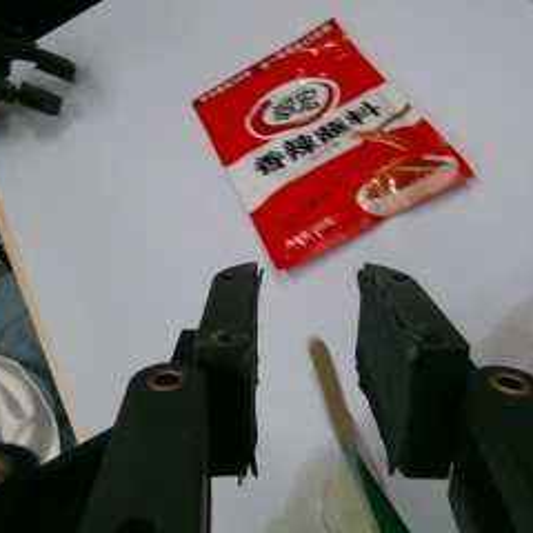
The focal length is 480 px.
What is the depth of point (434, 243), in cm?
33.4
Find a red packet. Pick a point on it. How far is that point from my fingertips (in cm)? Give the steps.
Where the fingertips would meet: pixel (299, 294), depth ≈ 11.2 cm
Red packet: pixel (336, 156), depth ≈ 37.5 cm
Ahead = object depth - fingertip depth = 37.5 - 11.2 = 26.3 cm
Right of the fingertips ≈ 4.9 cm
Down from the fingertips ≈ -9.2 cm
Distance = √(ahead² + right² + down²) = √(26.3² + 4.9² + (-9.2)²) = 28.3 cm
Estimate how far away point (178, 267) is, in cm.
38.3
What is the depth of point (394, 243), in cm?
34.3
